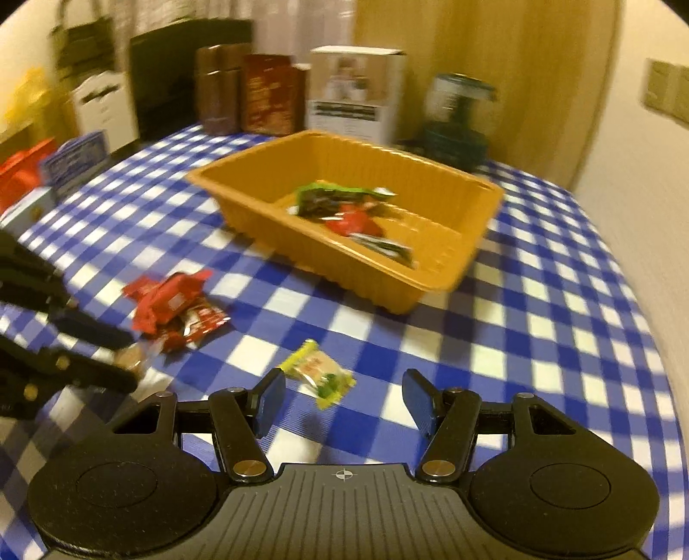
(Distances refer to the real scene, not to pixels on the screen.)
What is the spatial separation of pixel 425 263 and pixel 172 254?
0.25 meters

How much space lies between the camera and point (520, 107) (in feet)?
1.53

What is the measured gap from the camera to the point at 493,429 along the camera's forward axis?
0.262 feet

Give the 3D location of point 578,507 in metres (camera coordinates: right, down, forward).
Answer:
(0.040, 0.036, 0.035)

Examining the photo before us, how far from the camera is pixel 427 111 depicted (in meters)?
0.46

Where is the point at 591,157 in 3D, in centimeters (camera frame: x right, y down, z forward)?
(49.3, -28.0, 45.2)

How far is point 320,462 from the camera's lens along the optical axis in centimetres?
16.5

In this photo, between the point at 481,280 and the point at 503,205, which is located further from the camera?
the point at 503,205

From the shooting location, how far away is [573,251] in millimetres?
358

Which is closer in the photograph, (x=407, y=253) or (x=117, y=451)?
(x=117, y=451)

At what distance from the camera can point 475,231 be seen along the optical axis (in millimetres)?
234

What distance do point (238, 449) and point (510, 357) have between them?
0.23 meters

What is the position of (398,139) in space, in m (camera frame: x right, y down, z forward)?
(0.111, -0.319, 0.587)

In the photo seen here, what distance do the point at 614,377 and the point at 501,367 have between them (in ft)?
0.43

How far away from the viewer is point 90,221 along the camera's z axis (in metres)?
0.32

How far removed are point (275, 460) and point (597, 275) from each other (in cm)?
42.2

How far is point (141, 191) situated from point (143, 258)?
0.572ft

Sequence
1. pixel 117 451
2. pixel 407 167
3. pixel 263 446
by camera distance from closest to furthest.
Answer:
pixel 117 451
pixel 263 446
pixel 407 167

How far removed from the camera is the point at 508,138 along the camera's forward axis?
52.0cm

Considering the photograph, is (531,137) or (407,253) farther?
(531,137)

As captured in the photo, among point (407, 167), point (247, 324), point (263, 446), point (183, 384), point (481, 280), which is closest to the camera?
point (263, 446)

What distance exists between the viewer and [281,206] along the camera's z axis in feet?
1.20

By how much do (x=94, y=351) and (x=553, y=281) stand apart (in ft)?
1.48
